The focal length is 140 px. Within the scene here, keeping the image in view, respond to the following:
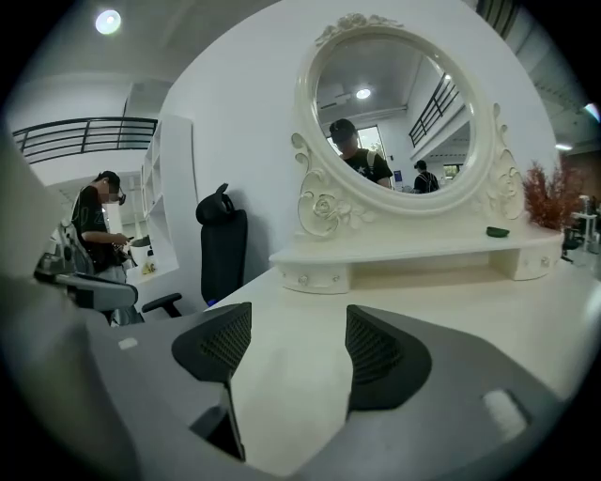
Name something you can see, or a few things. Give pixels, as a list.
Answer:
- oval mirror (394,113)
- person (94,229)

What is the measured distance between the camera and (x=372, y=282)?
0.302 m

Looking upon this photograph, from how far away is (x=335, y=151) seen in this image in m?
0.318

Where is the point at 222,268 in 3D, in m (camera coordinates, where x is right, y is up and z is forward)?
(-0.350, -0.138, 0.585)

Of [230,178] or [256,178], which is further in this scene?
[230,178]

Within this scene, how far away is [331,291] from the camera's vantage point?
0.289 meters

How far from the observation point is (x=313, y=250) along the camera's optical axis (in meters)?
0.334

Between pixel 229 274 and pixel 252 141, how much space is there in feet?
1.891

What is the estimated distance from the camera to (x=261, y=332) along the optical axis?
215mm

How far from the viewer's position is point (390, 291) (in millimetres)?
253

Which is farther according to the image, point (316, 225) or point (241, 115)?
point (241, 115)

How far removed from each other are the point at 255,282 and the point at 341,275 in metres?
0.275

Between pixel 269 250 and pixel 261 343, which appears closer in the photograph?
pixel 261 343

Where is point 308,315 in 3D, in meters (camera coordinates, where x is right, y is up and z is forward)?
(0.015, -0.144, 0.244)

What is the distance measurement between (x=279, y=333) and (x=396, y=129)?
1.744 ft

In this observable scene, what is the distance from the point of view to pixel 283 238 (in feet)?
1.825

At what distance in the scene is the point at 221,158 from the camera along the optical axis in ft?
2.199

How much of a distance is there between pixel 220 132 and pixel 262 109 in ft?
1.145
